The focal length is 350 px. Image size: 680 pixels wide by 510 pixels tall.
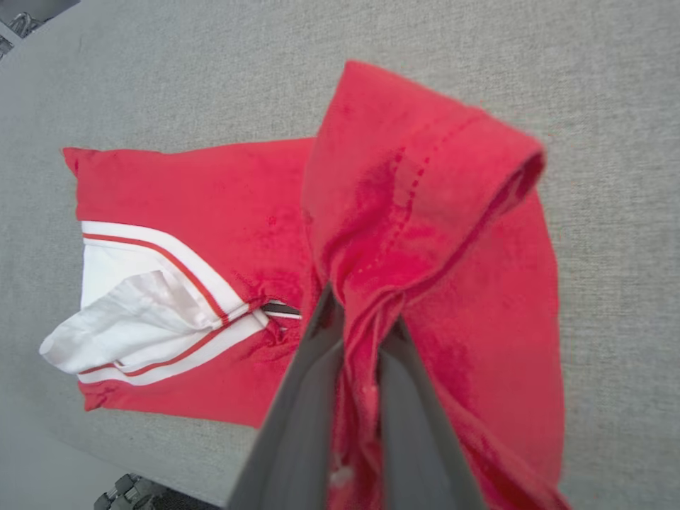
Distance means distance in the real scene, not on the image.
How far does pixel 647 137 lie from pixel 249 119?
0.208m

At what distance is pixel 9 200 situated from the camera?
1.165 ft

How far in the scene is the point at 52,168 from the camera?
0.322 meters

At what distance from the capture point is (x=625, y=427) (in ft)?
0.425

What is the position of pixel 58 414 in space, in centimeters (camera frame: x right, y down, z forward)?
(-23.4, 13.3, 28.4)

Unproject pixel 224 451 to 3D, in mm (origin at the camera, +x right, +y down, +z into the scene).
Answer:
(-70, 118, 209)

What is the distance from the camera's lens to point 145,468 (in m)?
0.241

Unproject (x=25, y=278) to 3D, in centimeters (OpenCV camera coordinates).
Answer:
(-29.4, 2.2, 31.9)

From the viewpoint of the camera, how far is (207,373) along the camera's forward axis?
20.7 centimetres

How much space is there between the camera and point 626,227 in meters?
0.137

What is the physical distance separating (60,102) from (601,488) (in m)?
0.506

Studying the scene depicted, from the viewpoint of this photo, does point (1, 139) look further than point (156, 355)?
Yes

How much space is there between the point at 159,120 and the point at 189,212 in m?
0.099

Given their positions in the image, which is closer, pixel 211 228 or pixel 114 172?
pixel 211 228

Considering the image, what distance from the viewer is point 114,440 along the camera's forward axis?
25.3 cm

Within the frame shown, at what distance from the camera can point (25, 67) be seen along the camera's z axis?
1.388ft

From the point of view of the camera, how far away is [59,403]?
0.928ft

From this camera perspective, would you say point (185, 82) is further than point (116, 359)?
Yes

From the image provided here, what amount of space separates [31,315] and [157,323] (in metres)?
0.203

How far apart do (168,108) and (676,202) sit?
306 mm

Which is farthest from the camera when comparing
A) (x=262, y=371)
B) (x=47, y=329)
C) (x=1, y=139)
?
(x=1, y=139)

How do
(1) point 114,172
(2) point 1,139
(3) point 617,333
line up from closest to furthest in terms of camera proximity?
(3) point 617,333
(1) point 114,172
(2) point 1,139

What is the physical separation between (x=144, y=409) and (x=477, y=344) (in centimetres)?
21.5
